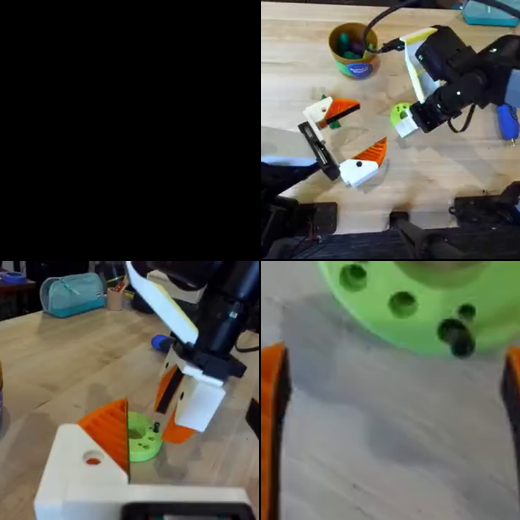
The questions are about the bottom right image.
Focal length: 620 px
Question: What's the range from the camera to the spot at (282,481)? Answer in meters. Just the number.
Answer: 0.280

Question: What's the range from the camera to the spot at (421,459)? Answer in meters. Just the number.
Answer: 0.265

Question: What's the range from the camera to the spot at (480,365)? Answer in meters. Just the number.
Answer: 0.241

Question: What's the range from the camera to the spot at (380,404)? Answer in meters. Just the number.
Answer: 0.255

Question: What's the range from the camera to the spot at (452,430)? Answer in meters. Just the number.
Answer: 0.257

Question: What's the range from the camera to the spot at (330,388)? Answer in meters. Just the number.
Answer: 0.255

